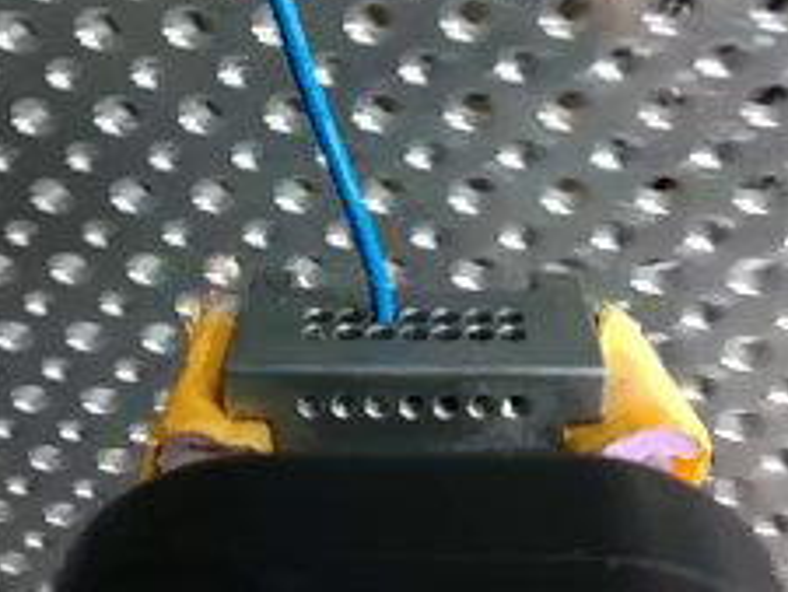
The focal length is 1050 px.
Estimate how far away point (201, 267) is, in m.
0.254
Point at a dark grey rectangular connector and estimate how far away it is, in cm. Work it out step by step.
Position in the image: (460, 380)
Endpoints: (229, 366), (604, 366)
Apparent size = 604 − 229 = 375 px
Actual size ≈ 4.0 cm
Depth = focal length × actual size ÷ apparent size = 1050 × 4.0 ÷ 375 = 11.2 cm
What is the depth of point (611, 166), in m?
0.225
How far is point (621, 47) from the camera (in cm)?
21.3
